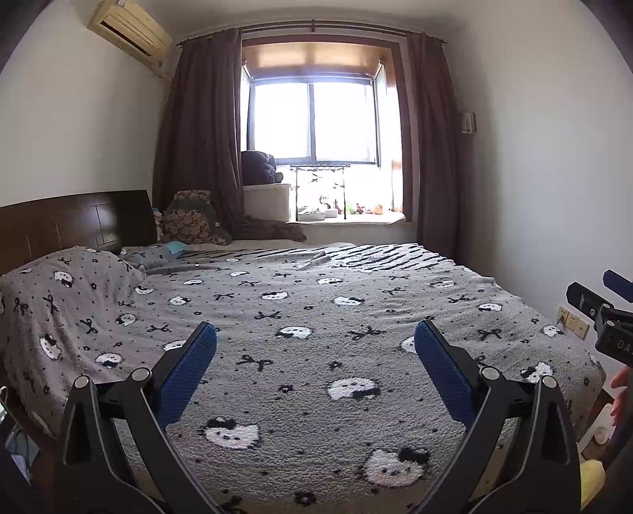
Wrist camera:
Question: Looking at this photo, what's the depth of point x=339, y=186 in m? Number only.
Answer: 2.41

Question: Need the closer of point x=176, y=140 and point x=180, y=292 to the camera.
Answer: point x=180, y=292

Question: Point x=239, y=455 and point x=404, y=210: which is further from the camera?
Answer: point x=404, y=210

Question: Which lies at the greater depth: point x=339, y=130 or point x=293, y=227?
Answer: point x=339, y=130

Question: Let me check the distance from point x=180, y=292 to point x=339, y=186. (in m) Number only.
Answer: 1.93

